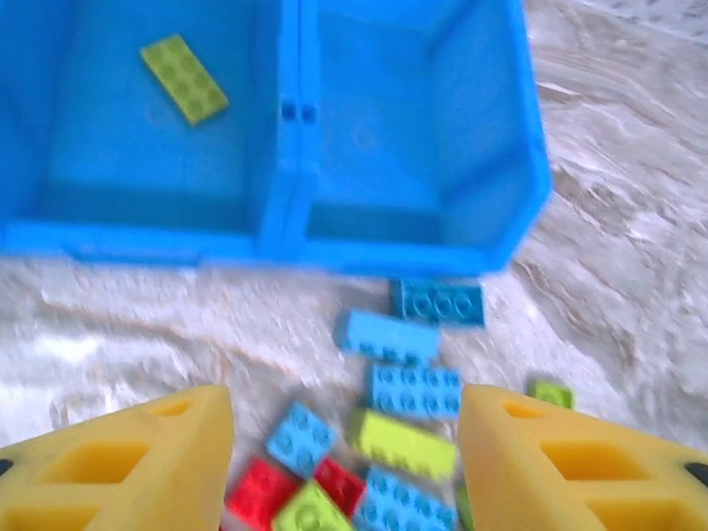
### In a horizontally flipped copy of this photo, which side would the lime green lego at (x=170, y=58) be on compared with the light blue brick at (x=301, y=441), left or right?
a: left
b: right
b

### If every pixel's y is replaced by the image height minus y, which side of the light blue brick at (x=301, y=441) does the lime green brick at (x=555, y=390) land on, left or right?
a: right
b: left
a

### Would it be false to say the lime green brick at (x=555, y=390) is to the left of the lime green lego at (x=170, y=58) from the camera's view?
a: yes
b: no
a

